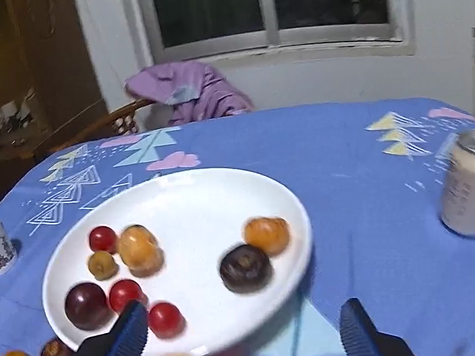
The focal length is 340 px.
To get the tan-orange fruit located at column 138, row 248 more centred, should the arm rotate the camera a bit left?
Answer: yes
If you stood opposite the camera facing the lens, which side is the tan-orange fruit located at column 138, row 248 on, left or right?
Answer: right
